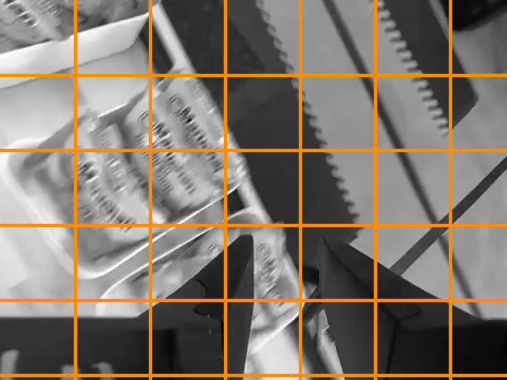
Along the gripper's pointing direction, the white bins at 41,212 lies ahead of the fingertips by 20.0 centimetres.
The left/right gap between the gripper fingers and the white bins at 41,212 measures 21.6 centimetres left.
